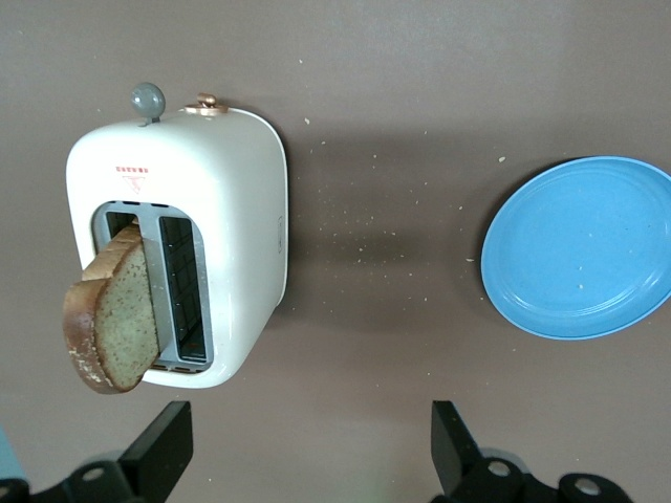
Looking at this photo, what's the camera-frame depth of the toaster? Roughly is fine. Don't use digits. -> eleven inches
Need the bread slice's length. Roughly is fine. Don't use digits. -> four inches
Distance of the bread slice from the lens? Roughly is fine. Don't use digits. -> ten inches
